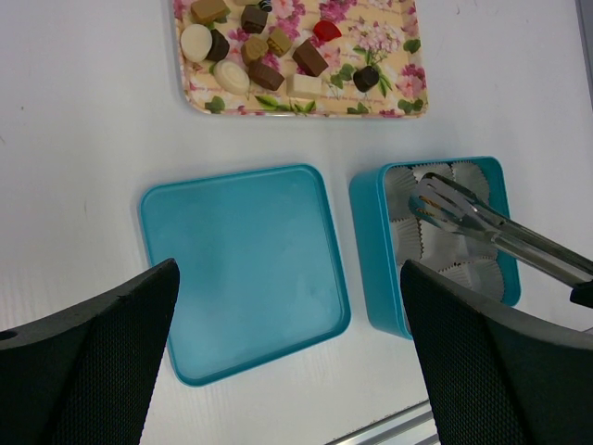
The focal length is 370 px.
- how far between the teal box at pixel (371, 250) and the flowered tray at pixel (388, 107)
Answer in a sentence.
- The real-world distance between the teal box at pixel (371, 250) and the flowered tray at pixel (388, 107) is approximately 0.183 m.
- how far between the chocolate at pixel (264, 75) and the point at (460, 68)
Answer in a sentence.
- The real-world distance between the chocolate at pixel (264, 75) and the point at (460, 68) is approximately 0.301 m.
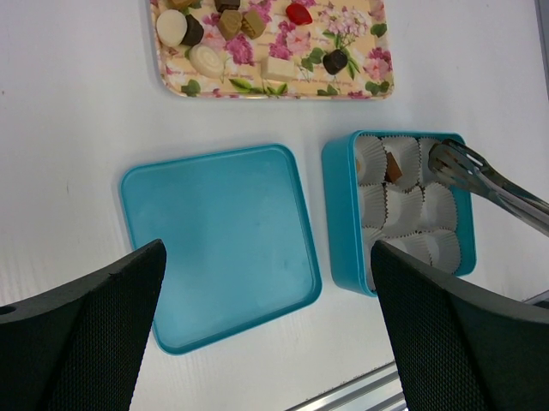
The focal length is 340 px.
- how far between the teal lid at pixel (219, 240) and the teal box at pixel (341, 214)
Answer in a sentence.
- The real-world distance between the teal lid at pixel (219, 240) and the teal box at pixel (341, 214) is approximately 0.138 m.
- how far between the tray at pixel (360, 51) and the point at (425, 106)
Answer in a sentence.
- The real-world distance between the tray at pixel (360, 51) and the point at (425, 106) is approximately 0.130 m.
